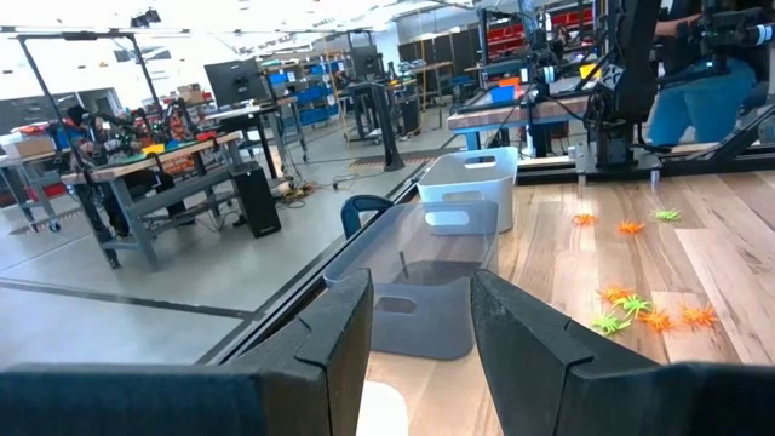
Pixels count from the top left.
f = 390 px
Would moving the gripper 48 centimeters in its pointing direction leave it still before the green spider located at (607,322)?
No.

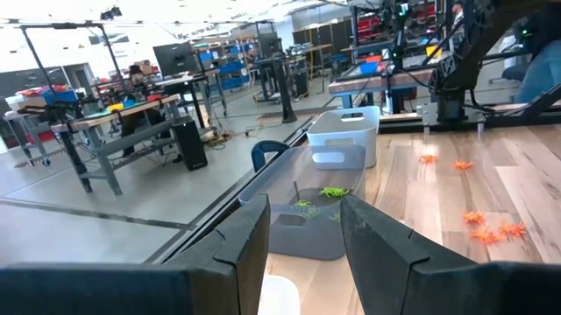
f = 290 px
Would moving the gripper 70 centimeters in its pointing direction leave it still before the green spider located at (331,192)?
No.

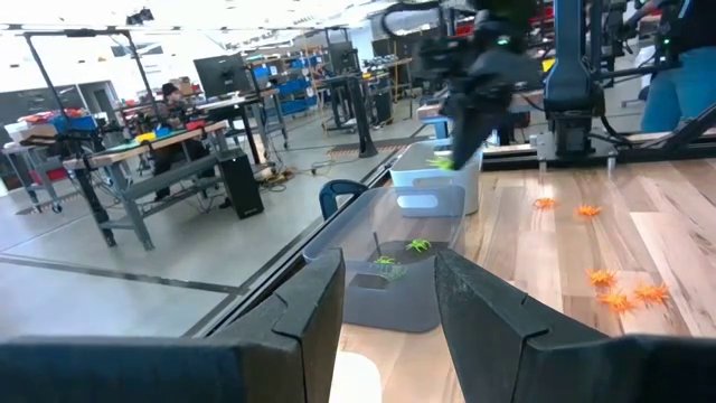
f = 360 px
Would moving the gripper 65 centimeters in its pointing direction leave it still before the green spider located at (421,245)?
No.

